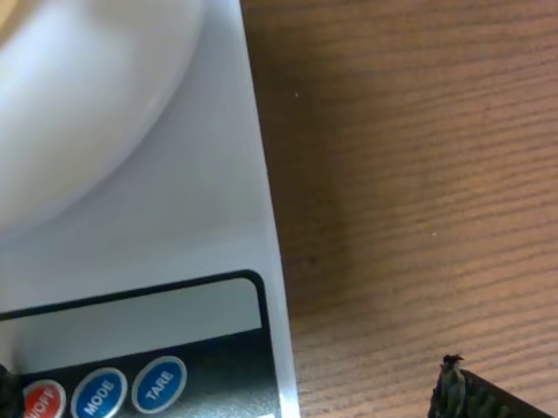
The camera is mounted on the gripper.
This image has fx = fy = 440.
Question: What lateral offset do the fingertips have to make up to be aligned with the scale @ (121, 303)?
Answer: left: 0.024 metres

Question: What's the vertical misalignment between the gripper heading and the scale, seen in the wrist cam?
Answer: up: 0.017 metres

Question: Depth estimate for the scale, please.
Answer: about 0.098 metres

